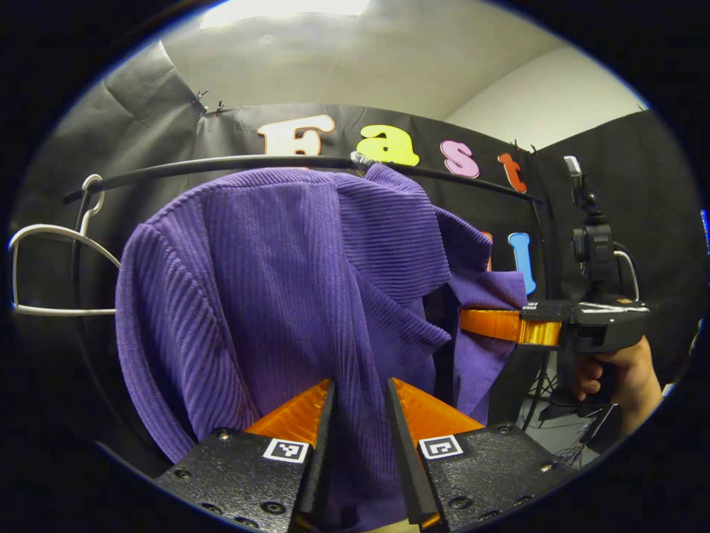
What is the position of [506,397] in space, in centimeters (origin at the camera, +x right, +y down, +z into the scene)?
(63.0, 61.4, 68.2)

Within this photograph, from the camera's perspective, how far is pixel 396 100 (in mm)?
1679

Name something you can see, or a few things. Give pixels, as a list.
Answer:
- collared garment (284,296)

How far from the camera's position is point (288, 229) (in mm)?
118

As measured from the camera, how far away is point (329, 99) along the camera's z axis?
1593 millimetres

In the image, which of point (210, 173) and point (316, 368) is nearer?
point (316, 368)

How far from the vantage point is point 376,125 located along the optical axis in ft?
2.479

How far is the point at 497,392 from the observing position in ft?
2.183

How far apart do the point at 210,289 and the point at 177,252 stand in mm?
26

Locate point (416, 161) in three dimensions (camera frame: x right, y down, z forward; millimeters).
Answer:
(216, -428, 747)

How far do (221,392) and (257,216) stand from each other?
10.0 cm

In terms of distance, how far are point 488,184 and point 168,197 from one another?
0.725 meters

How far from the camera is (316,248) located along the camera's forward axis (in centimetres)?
11.6

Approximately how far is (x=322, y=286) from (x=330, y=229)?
0.106 ft

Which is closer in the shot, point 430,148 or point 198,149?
point 198,149

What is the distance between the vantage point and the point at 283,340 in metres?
0.116

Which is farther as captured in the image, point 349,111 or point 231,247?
point 349,111

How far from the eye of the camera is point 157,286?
8.1cm
